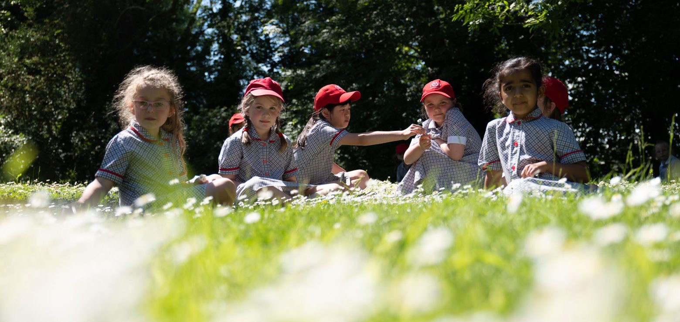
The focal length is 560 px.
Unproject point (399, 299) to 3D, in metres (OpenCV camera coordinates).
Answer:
(0.13, 0.29, 1.18)

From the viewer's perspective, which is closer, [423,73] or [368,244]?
[368,244]

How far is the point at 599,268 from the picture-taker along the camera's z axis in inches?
42.3

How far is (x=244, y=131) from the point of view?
6.24 meters

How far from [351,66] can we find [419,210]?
43.8 feet

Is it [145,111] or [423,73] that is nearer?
[145,111]

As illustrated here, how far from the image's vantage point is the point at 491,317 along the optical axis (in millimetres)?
1045

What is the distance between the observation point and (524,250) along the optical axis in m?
1.72

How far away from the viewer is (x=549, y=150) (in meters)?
4.78

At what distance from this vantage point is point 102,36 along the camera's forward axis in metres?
19.9

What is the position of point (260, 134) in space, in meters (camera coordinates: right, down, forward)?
(-0.90, -0.30, 6.30)

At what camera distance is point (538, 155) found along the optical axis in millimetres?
4820

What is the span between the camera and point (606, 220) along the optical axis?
2.35 meters

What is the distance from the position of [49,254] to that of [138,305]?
0.74 m

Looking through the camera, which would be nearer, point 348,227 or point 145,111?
point 348,227

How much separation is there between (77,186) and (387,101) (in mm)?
8230

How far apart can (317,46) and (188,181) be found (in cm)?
1249

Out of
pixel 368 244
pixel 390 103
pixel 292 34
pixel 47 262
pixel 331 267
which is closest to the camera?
pixel 331 267

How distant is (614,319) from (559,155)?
393 centimetres

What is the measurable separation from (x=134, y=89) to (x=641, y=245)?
4.53m

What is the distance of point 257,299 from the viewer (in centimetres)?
132

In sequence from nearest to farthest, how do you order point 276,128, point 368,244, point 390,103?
point 368,244 → point 276,128 → point 390,103

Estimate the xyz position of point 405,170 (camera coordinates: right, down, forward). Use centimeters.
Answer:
(152, 23, 1295)
